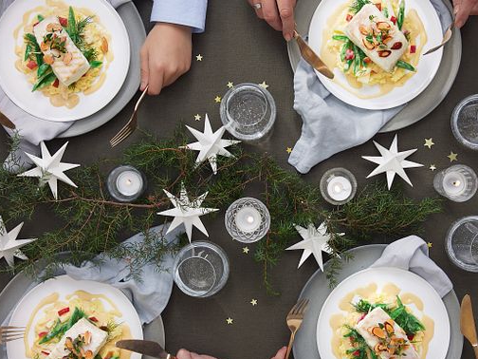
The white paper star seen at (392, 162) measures 95mm across.
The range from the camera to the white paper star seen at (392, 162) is 956mm.
